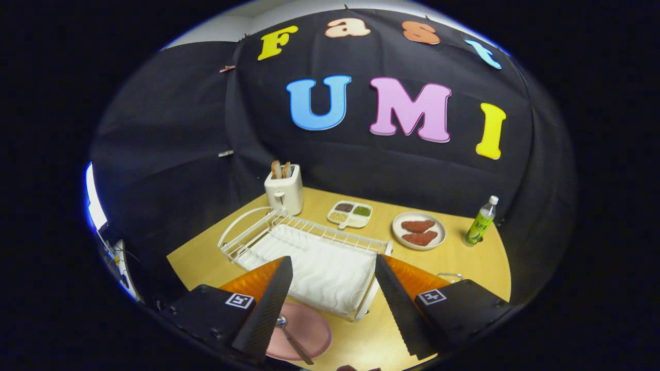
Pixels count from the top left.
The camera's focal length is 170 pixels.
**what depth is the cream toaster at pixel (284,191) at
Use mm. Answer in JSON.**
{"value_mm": 560}

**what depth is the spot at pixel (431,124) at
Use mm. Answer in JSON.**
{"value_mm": 550}

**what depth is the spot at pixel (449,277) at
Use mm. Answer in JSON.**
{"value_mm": 328}

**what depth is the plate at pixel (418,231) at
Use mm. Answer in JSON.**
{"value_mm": 518}

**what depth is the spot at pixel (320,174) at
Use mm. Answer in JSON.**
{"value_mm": 846}

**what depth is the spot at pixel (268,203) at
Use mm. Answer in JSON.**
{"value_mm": 721}

